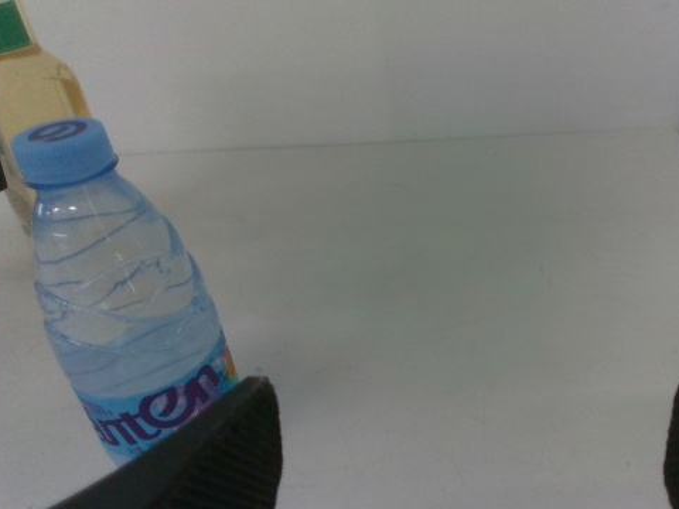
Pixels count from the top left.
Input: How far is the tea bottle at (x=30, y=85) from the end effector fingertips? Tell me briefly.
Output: The distance separating the tea bottle at (x=30, y=85) from the fingertips is 40.3 cm.
